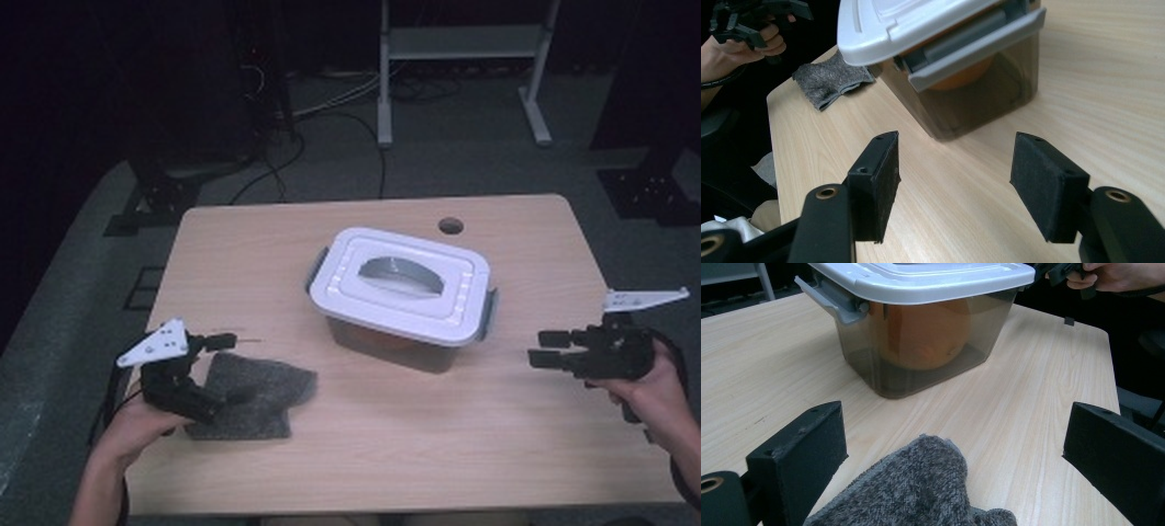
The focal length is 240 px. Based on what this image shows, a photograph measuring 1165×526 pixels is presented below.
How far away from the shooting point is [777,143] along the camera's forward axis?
1.292 ft

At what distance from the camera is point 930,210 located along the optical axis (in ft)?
0.68

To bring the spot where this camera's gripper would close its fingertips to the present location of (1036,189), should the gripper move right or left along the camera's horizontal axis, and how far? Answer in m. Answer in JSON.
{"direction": "right", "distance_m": 0.028}

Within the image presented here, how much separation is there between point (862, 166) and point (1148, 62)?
0.898 feet

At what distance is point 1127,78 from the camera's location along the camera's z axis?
0.21 meters

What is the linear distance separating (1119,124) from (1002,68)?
4.12 inches

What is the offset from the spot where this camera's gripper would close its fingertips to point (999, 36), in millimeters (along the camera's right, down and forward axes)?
(33, -66, 37)

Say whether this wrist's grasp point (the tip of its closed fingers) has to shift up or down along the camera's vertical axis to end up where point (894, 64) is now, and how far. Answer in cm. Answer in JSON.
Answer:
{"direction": "up", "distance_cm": 5.2}

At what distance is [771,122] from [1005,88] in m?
0.45

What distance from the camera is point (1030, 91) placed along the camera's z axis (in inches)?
9.06

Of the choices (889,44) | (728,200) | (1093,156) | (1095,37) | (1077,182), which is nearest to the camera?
(1077,182)

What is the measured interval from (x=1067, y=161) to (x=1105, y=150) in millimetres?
139

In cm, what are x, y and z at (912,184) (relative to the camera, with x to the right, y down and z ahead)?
(-2.0, 5.2, 23.3)

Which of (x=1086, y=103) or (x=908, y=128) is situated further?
(x=908, y=128)

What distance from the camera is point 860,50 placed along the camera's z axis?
0.15 m

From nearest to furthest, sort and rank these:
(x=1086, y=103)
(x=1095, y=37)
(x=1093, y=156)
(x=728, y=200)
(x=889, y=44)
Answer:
(x=889, y=44)
(x=1093, y=156)
(x=1086, y=103)
(x=1095, y=37)
(x=728, y=200)

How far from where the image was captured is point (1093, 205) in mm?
64

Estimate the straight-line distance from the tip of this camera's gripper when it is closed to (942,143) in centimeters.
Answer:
13.9

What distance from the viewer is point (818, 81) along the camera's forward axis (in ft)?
1.33

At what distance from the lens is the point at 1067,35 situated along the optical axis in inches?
11.21

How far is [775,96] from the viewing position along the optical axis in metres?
0.54

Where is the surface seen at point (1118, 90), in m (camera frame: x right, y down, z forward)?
(0.166, -0.037, 0.211)

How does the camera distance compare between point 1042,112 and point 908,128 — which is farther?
point 908,128

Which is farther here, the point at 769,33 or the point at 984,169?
the point at 769,33

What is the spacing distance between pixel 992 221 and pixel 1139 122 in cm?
14.0

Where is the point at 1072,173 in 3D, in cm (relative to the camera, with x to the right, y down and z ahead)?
(4.1, 1.2, 6.9)

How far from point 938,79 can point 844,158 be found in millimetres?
199
